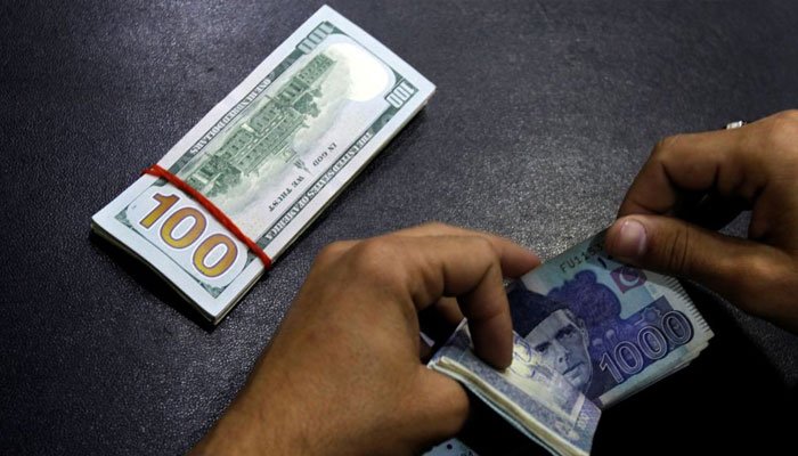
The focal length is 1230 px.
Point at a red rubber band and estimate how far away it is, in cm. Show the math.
Location: (211, 210)
Edge pixels: (154, 164), (270, 260)
Size in the image = √((270 - 154)² + (260 - 164)²) = 151 px
Actual size ≈ 6.7 cm
Distance from the camera = focal length · actual size / size in the image = 1230 · 6.7 / 151 = 54.6 cm
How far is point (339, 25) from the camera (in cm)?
58.0
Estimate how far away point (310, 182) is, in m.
0.548
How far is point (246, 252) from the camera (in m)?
0.537
